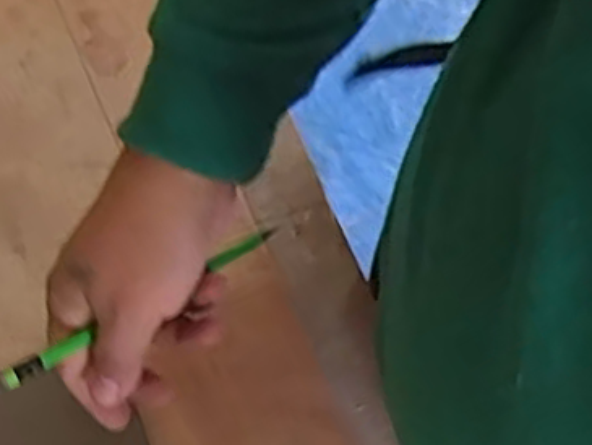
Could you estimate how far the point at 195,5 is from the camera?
41.7cm

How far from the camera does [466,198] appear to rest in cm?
31.7

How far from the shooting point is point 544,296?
272 mm

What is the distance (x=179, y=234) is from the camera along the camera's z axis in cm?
42.4

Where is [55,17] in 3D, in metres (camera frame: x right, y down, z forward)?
(-0.152, -0.129, 0.621)

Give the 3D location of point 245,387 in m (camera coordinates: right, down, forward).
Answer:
(-0.028, 0.090, 0.526)

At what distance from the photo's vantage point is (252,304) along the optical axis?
550mm

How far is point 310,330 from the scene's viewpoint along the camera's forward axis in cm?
55.5

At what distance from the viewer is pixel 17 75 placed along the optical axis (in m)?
0.60

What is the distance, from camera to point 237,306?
0.55 m

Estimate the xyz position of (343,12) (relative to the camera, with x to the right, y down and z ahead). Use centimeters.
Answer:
(1.9, -8.7, 42.6)

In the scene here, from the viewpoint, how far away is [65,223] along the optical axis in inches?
22.07
